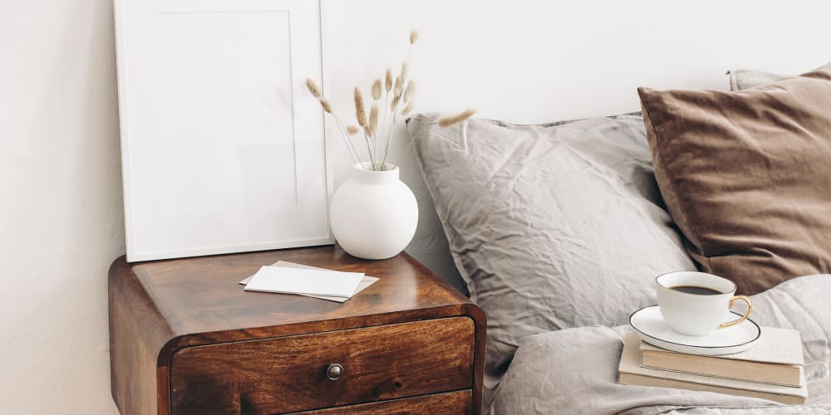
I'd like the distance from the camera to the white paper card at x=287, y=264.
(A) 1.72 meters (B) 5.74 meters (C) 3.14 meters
(A)
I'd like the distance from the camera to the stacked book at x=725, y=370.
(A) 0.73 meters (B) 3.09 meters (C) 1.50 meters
(C)
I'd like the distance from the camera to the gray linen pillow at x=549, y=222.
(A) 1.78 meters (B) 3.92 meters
(A)
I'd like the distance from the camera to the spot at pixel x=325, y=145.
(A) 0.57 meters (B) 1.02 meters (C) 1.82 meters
(C)
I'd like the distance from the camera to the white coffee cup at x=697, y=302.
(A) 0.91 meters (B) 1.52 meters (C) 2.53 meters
(B)
